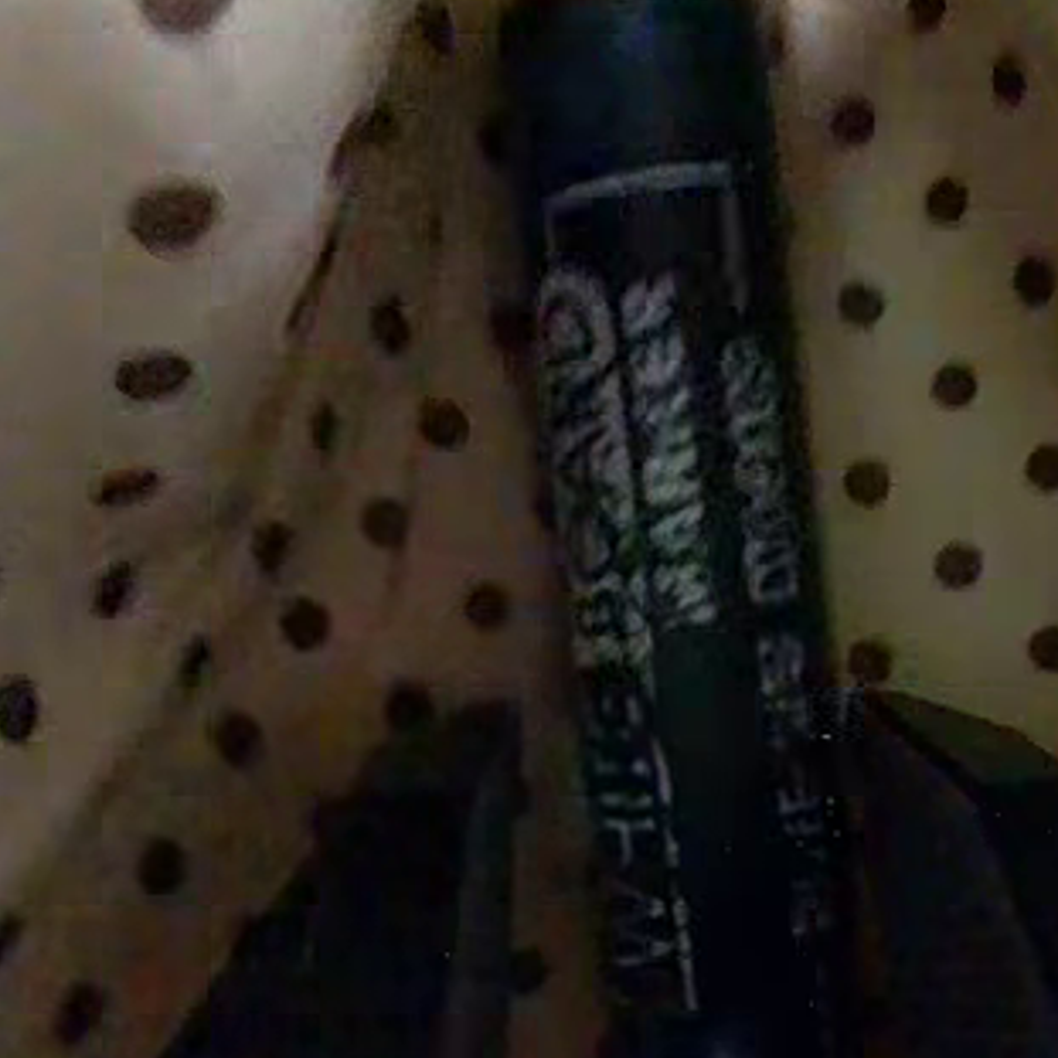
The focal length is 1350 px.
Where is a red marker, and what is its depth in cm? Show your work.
Location: (675, 671)
Edge pixels: (573, 605), (820, 579)
Size in pixels = sqrt((820 - 573)**2 + (605 - 579)**2) = 248 px
True size ~ 1.8 cm
Distance = focal length * true size / size in pixels = 1350 * 1.8 / 248 = 9.8 cm
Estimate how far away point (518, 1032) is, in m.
0.108
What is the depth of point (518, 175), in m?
0.098
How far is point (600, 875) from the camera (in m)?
0.102
